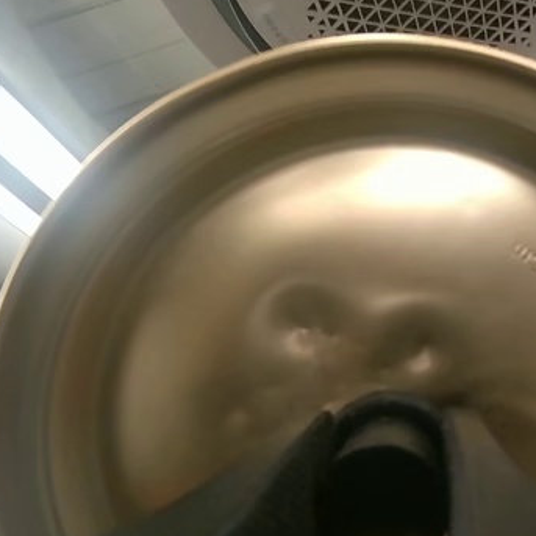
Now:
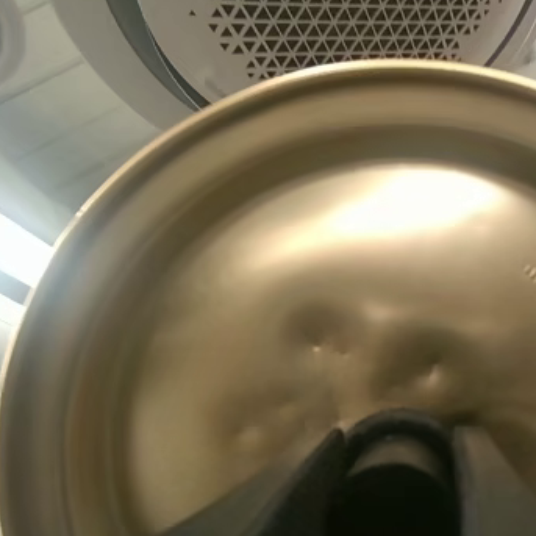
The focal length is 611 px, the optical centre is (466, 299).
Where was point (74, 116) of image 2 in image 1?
[130, 43]
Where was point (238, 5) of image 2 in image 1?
out of view
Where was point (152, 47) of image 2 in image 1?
out of view
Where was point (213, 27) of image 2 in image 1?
out of view
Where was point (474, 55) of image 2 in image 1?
out of view
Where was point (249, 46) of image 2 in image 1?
out of view
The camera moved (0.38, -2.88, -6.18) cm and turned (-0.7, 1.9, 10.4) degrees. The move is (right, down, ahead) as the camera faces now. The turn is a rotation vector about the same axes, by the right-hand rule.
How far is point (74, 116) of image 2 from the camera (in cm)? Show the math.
Match in image 1: (130, 43)
Lens distortion: too large to triangulate
Depth by eye ≈ 154.2 cm
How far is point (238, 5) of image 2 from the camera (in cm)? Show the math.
Match in image 1: out of view, so can't triangulate
Depth by eye ≈ 89.6 cm
